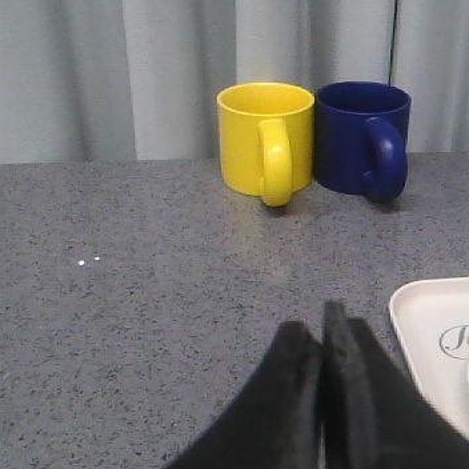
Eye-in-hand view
Question: From the camera, how far is the blue mug at (361, 116) (cm)?
Answer: Roughly 56.7 centimeters.

Question: Tell me how wide the yellow mug at (263, 116) is. [cm]
Answer: Roughly 8.4 centimeters.

